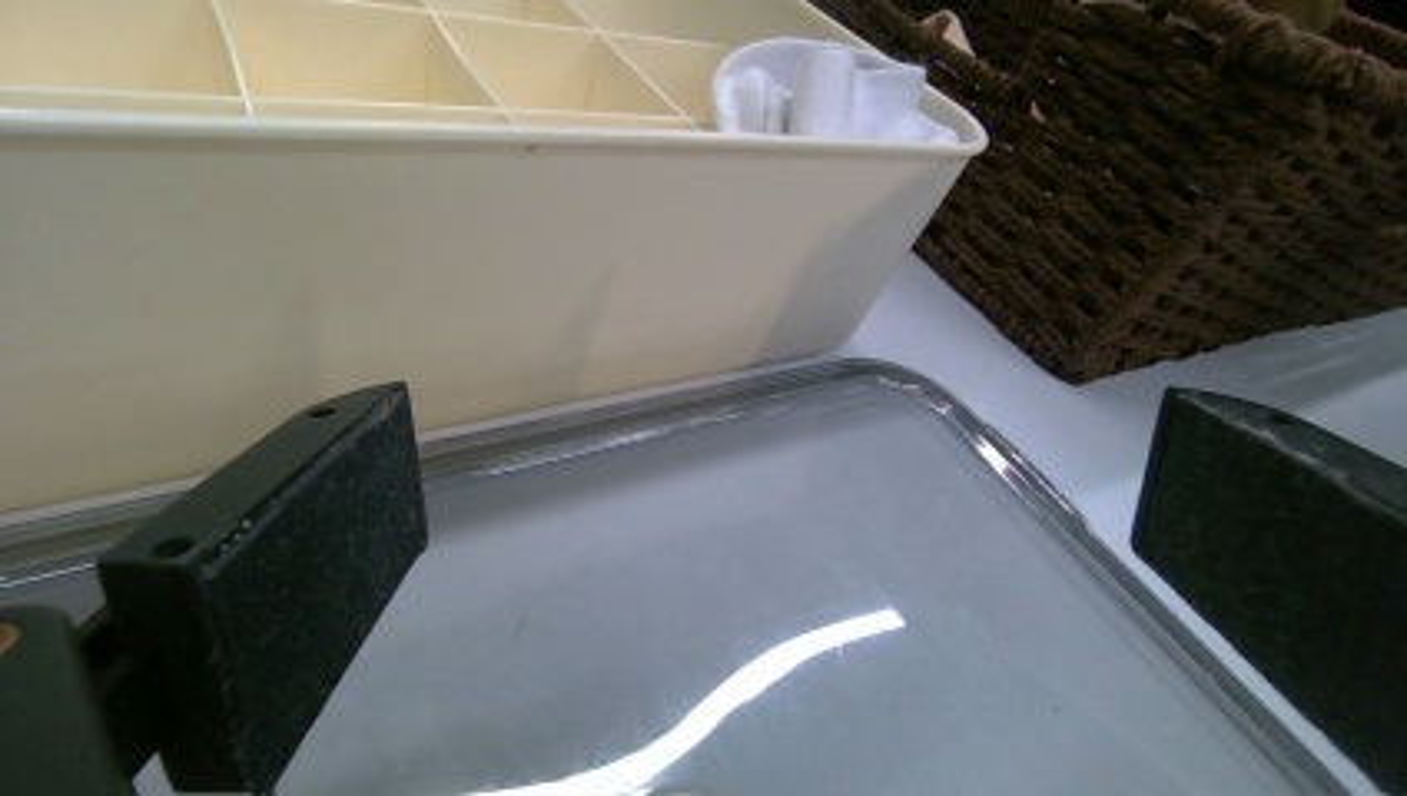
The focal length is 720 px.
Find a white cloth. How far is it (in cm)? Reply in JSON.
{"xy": [798, 87], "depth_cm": 19.5}
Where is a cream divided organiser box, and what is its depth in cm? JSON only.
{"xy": [343, 194], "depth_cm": 11.2}
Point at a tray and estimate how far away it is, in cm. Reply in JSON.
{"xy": [758, 588], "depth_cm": 16.2}
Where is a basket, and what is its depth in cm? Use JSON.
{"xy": [1169, 223], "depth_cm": 22.9}
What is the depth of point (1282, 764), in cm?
16.7
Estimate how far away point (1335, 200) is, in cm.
25.4
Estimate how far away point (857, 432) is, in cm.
21.0
